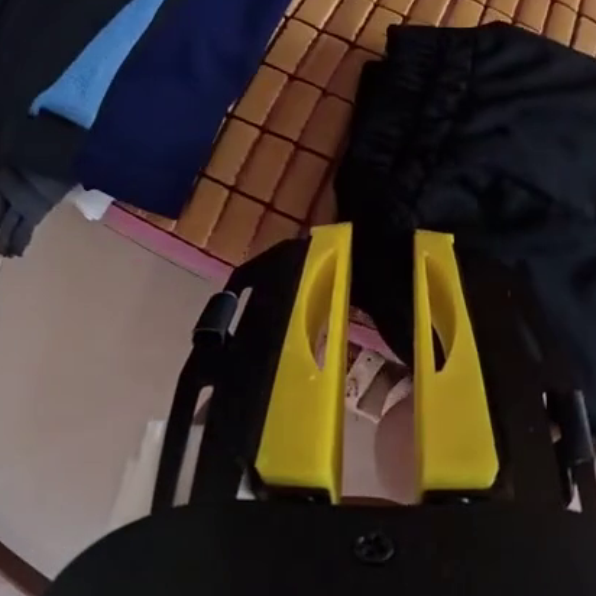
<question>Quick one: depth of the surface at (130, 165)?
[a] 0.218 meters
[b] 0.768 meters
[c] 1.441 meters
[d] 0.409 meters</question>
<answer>[a]</answer>
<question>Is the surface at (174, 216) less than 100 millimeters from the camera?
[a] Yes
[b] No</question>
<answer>[b]</answer>
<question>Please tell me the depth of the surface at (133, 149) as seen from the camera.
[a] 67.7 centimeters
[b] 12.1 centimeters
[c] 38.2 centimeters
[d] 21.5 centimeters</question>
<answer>[d]</answer>
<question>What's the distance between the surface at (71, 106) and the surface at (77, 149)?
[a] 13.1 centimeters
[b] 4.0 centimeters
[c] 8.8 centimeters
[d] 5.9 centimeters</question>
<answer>[b]</answer>
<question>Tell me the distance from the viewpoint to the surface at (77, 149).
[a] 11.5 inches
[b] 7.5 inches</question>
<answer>[b]</answer>
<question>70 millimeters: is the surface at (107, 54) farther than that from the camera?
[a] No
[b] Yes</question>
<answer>[b]</answer>
